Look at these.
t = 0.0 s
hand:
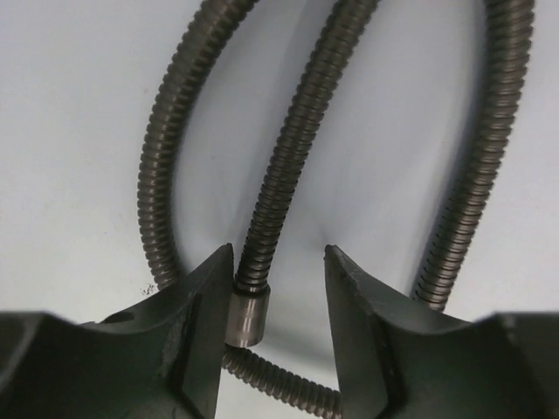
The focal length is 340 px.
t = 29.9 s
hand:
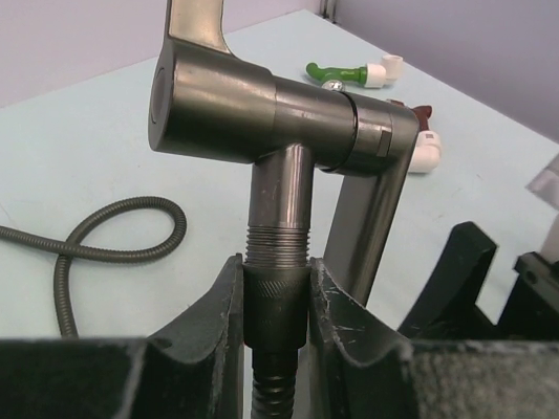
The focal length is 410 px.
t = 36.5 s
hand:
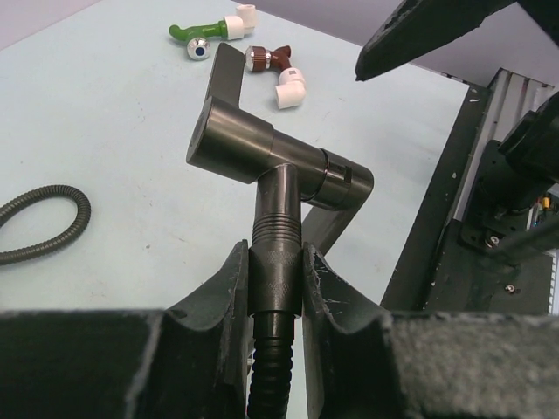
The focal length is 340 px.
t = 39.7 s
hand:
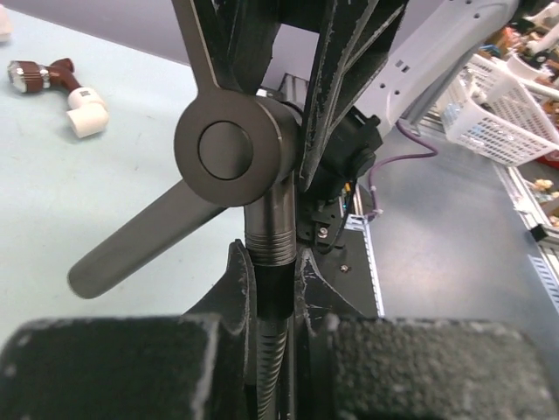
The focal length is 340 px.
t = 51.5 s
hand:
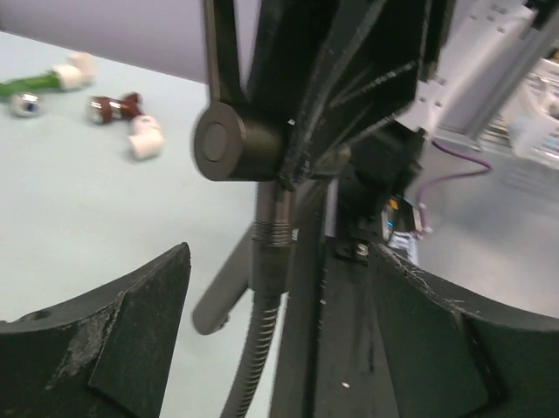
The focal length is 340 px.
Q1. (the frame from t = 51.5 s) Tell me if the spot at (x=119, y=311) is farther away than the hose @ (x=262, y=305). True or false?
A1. false

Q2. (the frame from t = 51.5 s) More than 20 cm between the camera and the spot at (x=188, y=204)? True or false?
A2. true

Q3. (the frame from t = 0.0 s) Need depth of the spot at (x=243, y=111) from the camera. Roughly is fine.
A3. approx. 14 cm

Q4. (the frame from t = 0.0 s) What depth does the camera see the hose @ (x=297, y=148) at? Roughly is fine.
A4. approx. 13 cm

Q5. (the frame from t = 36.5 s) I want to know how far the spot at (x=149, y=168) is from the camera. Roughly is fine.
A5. approx. 44 cm

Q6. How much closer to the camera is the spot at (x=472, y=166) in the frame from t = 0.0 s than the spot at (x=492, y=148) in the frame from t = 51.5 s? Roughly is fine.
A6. 57 cm

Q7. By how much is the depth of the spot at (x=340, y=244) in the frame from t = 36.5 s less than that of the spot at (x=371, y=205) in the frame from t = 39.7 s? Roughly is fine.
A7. 15 cm

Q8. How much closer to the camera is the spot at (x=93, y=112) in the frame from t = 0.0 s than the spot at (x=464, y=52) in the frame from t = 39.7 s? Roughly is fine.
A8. 24 cm

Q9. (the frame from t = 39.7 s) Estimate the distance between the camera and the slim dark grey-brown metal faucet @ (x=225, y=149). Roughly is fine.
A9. approx. 9 cm

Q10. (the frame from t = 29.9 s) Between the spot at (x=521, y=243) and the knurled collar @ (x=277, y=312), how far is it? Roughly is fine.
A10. approx. 46 cm

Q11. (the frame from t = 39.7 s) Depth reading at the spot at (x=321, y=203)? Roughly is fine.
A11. approx. 48 cm

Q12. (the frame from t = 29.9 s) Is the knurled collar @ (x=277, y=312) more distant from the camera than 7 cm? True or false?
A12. true

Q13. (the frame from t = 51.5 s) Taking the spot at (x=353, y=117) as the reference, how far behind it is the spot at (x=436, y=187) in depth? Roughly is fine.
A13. approx. 42 cm

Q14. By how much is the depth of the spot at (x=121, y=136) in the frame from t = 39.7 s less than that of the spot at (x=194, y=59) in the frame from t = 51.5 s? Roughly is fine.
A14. 23 cm

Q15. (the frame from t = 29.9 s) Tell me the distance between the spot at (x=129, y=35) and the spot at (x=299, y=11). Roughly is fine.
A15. approx. 39 cm

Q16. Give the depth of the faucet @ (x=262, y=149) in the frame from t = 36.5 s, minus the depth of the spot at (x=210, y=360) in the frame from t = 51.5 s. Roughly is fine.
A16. -19 cm

